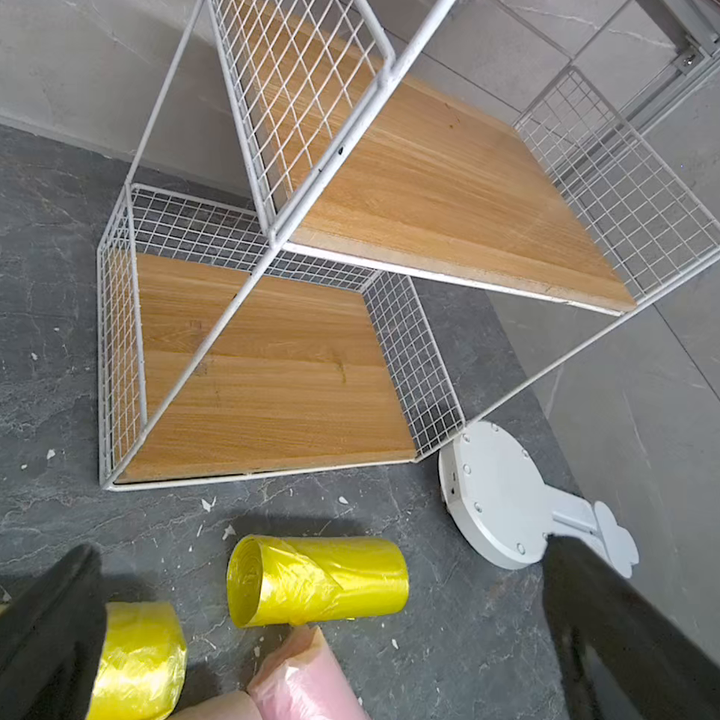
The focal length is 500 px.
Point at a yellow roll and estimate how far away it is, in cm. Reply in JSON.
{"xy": [317, 580], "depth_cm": 32.9}
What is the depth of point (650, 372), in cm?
66.5
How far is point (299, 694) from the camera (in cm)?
29.6
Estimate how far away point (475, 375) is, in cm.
66.5
